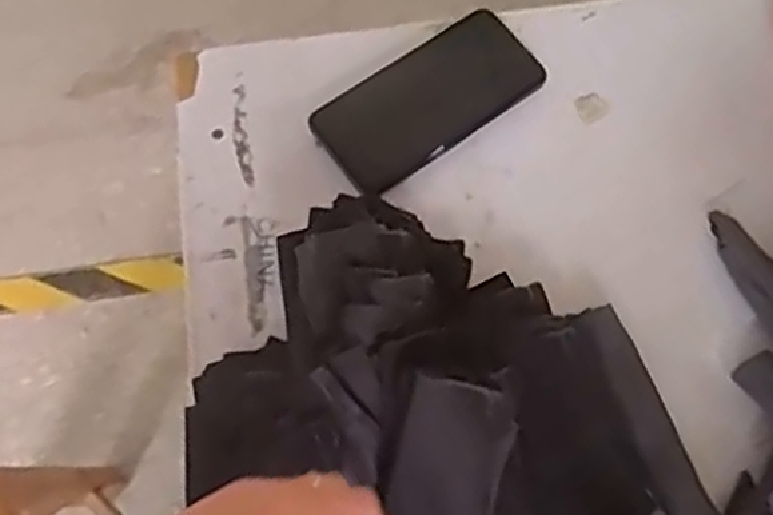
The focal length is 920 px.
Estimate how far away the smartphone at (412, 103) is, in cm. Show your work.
Opposite edges: (334, 161), (517, 38)
Physical size across the line of sight: about 16.1 cm
Size in the image = sqrt((517 - 334)^2 + (161 - 38)^2) = 220 px
Depth = focal length * physical size / size in the image = 920 * 16.1 / 220 = 67.3 cm
